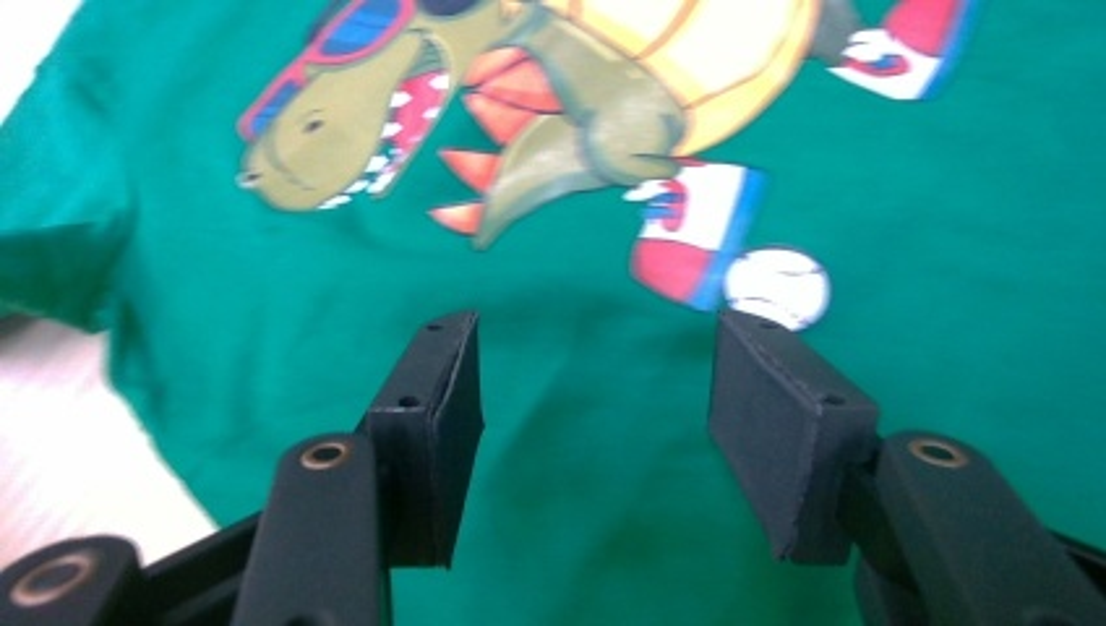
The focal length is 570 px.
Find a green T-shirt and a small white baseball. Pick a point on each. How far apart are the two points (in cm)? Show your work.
Green T-shirt: pixel (549, 520), depth: about 10.1 cm
Small white baseball: pixel (778, 288), depth: about 10.1 cm
Offset in the image plane: about 5.8 cm
Depth offset = 10.1 - 10.1 = 0.0 cm
Total distance = sqrt(offset in the image plane^2 + depth offset^2) = sqrt(5.8^2 + 0.0^2) = 5.8 cm
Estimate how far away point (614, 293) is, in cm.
11.2
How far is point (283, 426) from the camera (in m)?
0.130
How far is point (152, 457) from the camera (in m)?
0.151
